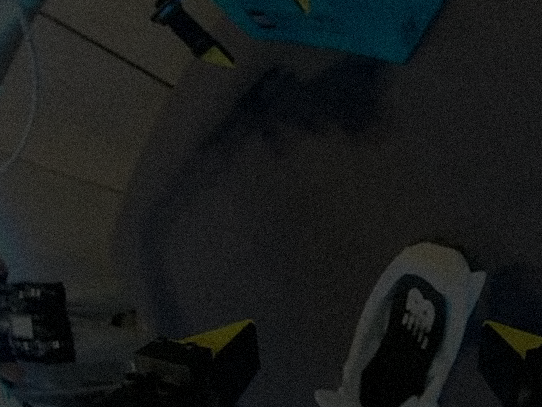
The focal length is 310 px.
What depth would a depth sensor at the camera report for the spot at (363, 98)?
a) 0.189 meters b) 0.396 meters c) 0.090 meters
b
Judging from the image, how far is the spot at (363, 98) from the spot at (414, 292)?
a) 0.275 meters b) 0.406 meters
a
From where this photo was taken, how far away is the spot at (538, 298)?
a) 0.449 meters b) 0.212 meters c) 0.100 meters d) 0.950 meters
b
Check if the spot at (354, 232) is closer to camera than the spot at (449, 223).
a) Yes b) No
b
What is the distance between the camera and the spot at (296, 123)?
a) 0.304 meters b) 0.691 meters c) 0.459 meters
c
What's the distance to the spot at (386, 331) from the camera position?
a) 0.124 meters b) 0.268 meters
b
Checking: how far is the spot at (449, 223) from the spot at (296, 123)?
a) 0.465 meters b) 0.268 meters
b
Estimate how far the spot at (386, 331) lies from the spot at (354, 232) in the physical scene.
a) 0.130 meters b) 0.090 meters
a
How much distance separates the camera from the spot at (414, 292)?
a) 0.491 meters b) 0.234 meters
b
